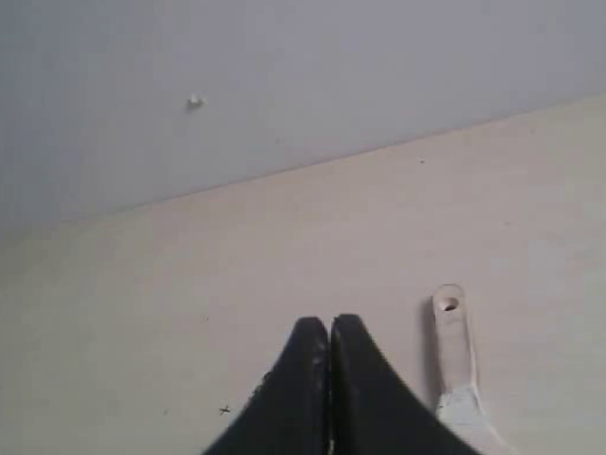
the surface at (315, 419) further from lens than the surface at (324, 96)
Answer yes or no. no
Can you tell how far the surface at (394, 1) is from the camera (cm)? roughly 60.0 cm
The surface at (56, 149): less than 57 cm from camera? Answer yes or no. no
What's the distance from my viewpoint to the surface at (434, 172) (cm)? roughly 59.9 cm
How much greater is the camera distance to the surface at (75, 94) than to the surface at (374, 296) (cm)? roughly 32.3 cm
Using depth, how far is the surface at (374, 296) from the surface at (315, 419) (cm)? roughly 39.4 cm
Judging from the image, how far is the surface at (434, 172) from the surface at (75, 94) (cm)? roughly 50.4 cm
